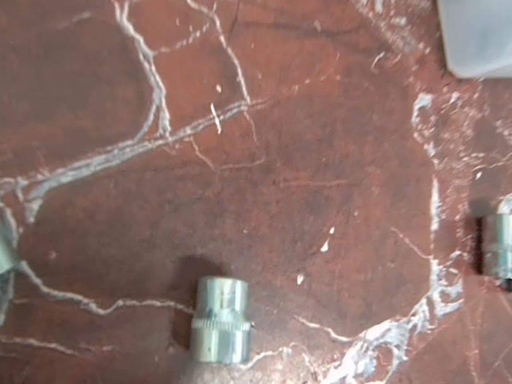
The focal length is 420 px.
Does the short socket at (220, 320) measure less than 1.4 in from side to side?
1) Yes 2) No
1
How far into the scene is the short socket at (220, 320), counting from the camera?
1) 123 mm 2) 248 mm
1
